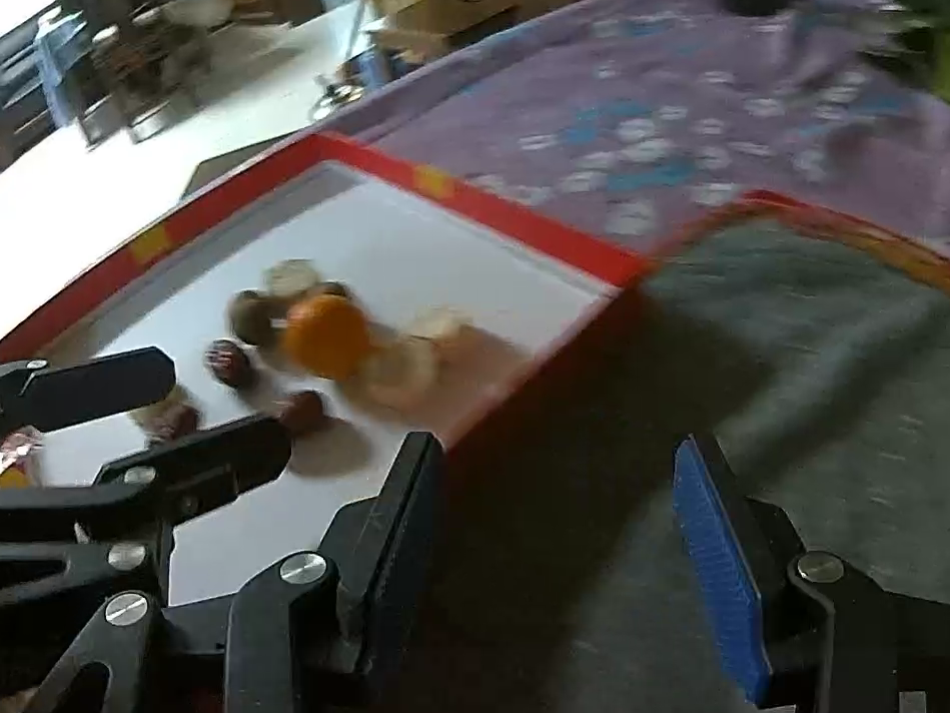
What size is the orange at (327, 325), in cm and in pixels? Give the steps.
Actual size ≈ 3.2 cm
Edge pixels: (327, 294), (327, 378)
Apparent size = 378 − 294 = 84 px
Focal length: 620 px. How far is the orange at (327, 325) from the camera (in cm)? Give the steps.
Distance = focal length × actual size ÷ apparent size = 620 × 3.2 ÷ 84 = 23.6 cm
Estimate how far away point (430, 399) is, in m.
0.229
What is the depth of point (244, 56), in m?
3.114
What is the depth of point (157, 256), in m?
0.322
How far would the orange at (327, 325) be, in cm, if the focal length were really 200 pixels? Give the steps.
Distance = focal length × actual size ÷ apparent size = 200 × 3.2 ÷ 84 = 7.6 cm
